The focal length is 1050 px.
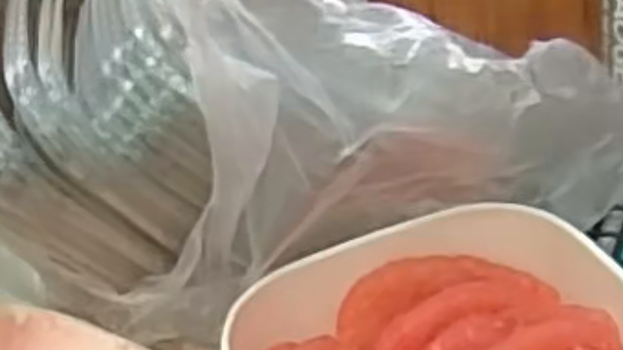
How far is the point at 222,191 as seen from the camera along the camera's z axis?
43.2 cm

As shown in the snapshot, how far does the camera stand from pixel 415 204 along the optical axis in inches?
18.96

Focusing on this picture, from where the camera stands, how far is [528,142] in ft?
1.46

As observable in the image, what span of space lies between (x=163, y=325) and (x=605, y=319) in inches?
7.97

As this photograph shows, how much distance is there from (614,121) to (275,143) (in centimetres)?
17.5

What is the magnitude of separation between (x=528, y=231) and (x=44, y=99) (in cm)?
21.8

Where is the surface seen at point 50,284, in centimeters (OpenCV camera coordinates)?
(-12.0, 5.1, 49.9)

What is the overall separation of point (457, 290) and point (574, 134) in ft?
0.29

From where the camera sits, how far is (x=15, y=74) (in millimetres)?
461

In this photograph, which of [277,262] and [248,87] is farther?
[277,262]

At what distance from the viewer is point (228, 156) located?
1.393 feet

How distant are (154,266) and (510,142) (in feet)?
0.56

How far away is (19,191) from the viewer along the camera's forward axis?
463mm

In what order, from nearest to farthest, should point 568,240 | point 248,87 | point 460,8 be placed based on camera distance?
point 248,87, point 568,240, point 460,8

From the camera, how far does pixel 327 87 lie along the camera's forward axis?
0.39 metres

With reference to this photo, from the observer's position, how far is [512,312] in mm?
443

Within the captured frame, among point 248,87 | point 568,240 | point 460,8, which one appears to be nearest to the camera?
point 248,87

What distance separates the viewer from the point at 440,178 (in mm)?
461

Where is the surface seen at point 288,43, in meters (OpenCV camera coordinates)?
(-0.008, -0.049, 0.387)

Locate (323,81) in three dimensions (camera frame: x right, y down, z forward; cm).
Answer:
(0.5, -3.5, 39.4)

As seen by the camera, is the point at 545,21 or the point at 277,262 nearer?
the point at 277,262

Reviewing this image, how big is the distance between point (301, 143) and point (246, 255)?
6.8 centimetres

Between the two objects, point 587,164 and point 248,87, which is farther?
point 587,164
